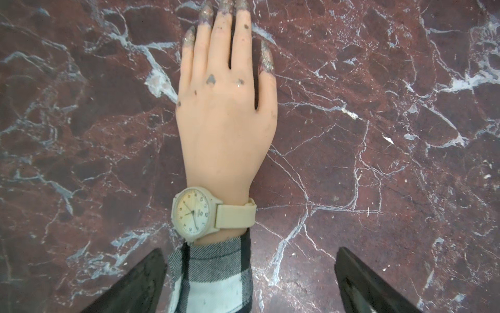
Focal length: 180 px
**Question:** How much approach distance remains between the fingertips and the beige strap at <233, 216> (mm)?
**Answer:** 26

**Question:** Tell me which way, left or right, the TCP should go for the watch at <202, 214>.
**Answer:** left

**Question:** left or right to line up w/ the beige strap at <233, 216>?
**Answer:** left

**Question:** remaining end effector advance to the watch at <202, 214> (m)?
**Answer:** 0.023

